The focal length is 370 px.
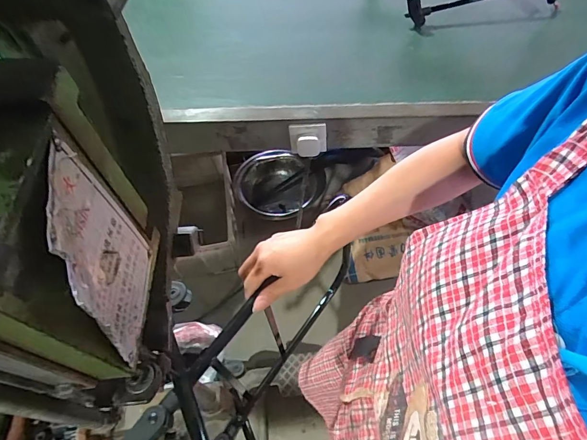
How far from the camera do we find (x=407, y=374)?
28.9 centimetres

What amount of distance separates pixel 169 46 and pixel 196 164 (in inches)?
29.76

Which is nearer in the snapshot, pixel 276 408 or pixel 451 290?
pixel 451 290

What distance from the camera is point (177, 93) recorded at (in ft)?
3.011

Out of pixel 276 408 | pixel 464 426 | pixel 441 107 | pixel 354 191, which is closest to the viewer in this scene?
pixel 464 426

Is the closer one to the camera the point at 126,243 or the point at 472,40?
the point at 126,243

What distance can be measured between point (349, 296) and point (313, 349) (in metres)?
0.261

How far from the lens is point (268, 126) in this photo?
86.0cm

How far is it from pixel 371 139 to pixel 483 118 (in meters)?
0.552

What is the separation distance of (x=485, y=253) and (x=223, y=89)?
0.869 metres

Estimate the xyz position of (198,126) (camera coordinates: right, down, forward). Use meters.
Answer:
(-0.208, -0.212, 0.862)

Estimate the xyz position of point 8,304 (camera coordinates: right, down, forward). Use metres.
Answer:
(-0.093, 0.028, 0.135)

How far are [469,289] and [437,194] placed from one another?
0.240 meters

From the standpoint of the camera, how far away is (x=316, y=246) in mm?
459

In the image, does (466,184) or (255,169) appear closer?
(466,184)

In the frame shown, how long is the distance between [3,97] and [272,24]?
1124 mm

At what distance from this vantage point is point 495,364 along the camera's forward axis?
0.179 metres

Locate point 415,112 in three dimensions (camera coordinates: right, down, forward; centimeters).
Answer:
(29.1, -25.6, 84.0)

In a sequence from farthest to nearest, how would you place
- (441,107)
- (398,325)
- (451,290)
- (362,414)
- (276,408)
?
(276,408), (441,107), (362,414), (398,325), (451,290)

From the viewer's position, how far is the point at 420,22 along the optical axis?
102.9 centimetres

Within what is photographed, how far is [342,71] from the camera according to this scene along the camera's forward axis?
105.0 centimetres

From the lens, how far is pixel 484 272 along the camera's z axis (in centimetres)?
22.0

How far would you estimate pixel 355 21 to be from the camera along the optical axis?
113.3 centimetres
